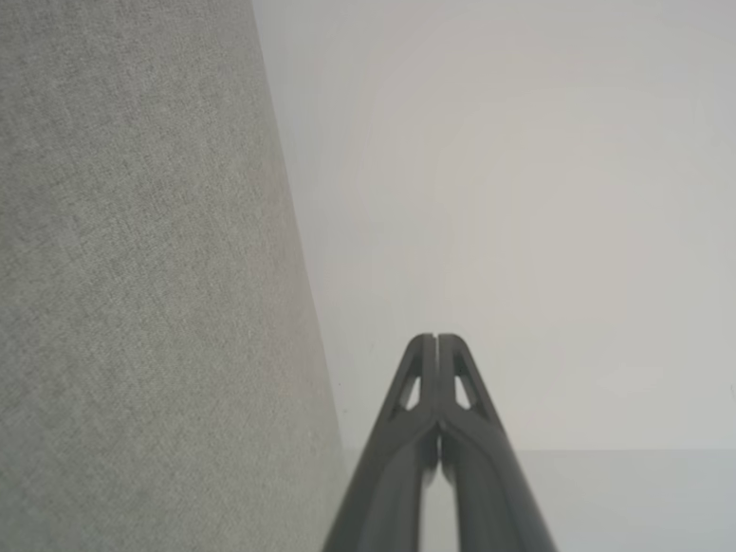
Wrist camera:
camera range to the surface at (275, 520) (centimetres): 30.2
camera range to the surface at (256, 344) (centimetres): 28.3
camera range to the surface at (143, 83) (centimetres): 20.4
